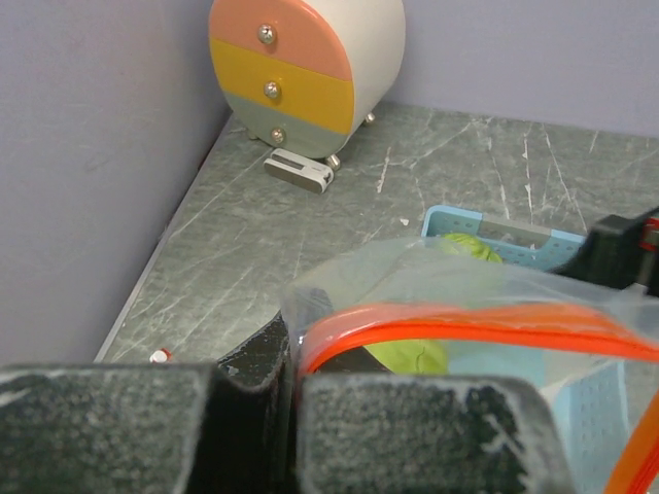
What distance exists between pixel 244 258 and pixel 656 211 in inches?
17.32

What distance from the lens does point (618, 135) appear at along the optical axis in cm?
67.7

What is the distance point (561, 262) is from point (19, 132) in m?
0.586

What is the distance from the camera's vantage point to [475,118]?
2.313 feet

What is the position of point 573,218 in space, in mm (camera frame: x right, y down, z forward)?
(355, -45, 580)

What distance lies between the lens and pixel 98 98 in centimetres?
43.7

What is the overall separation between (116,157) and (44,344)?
224 mm

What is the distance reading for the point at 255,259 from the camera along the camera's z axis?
546 mm

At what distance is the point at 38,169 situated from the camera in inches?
14.98

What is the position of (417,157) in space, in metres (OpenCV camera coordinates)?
(0.144, -0.148, 0.651)

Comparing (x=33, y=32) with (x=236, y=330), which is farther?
(x=236, y=330)

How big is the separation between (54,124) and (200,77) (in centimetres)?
29.4

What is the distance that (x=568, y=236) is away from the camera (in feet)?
1.513

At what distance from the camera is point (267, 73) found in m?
0.529

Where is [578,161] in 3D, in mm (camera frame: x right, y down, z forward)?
(403, -143, 644)

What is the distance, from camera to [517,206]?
59.3cm

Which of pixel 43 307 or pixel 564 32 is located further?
pixel 564 32

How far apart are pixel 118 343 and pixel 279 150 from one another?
350mm

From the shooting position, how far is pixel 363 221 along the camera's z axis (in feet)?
1.905

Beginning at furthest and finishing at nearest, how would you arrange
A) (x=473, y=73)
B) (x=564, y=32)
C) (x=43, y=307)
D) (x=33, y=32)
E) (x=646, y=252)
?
(x=473, y=73) → (x=564, y=32) → (x=43, y=307) → (x=33, y=32) → (x=646, y=252)

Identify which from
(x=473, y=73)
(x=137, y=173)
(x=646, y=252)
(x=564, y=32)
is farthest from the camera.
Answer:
(x=473, y=73)

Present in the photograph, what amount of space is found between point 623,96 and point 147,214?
2.459 feet

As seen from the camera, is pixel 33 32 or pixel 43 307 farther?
pixel 43 307
